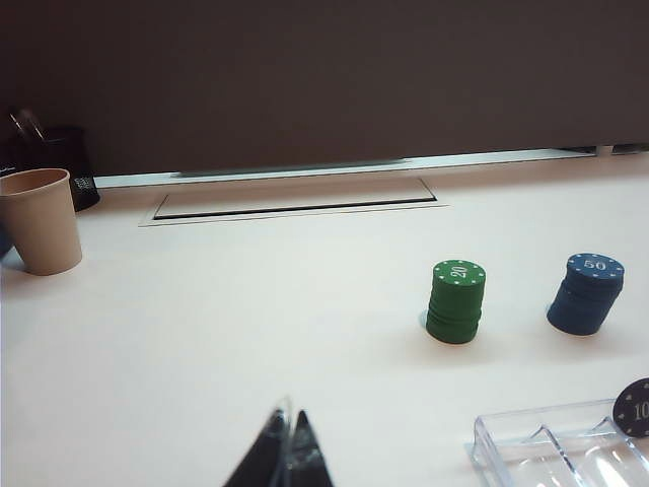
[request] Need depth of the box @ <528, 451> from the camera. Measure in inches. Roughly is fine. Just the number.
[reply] 10
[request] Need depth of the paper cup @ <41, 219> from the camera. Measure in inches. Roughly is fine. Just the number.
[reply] 17
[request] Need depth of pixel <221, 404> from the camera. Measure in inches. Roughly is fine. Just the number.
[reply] 12
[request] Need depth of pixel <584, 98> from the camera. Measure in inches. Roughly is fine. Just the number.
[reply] 27
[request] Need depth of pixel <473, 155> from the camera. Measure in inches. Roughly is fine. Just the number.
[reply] 29
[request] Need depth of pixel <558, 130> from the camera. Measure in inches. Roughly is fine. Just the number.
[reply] 28
